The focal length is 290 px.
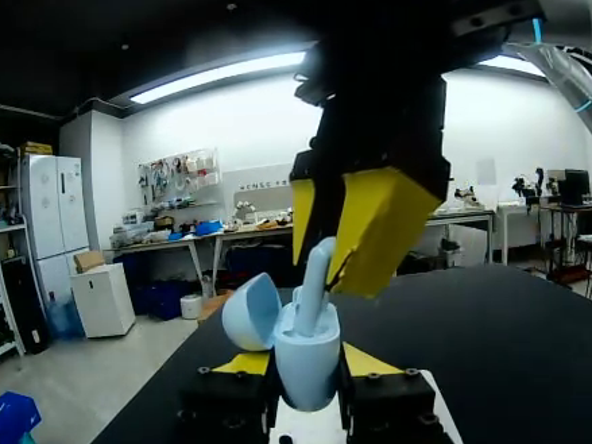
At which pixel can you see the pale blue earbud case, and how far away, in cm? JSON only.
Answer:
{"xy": [305, 343], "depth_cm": 8.4}

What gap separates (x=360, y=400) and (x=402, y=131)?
0.07m

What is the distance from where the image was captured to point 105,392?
125.6 centimetres

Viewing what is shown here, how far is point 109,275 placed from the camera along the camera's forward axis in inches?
80.15

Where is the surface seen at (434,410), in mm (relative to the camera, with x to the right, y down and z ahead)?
(120, 164, 186)

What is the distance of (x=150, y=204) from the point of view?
130.61 inches

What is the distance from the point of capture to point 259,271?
2.54 metres

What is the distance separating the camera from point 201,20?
253.2 cm

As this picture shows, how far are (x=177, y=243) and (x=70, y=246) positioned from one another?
137.2 centimetres

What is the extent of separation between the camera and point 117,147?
128.57 inches

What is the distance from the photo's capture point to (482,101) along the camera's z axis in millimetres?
2703

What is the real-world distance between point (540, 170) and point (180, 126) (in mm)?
4289

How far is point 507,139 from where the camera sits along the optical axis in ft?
8.76

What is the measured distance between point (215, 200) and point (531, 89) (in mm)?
4462

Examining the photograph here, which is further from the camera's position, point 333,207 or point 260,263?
point 260,263

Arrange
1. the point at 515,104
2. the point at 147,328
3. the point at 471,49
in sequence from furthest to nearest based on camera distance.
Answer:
the point at 515,104, the point at 147,328, the point at 471,49

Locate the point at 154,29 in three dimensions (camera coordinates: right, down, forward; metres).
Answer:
(-1.703, -2.303, 2.492)

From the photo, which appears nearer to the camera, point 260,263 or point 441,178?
point 441,178
